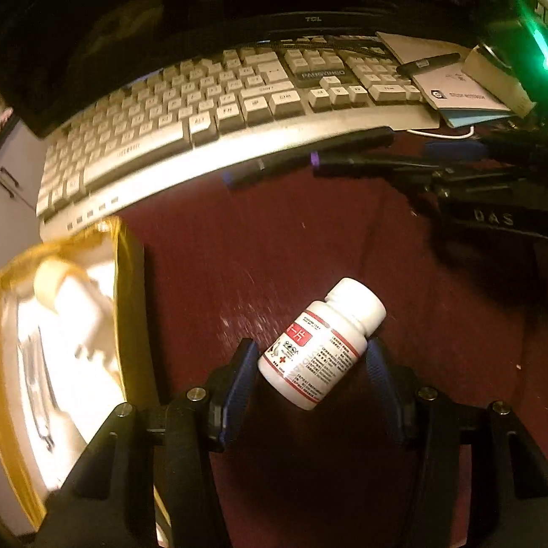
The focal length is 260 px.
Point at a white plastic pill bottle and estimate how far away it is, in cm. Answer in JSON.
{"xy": [324, 341], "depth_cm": 9.5}
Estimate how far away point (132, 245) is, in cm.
13.4
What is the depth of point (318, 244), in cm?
15.9
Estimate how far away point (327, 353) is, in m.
0.094
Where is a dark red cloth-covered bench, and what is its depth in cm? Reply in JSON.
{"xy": [307, 236], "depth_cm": 16.1}
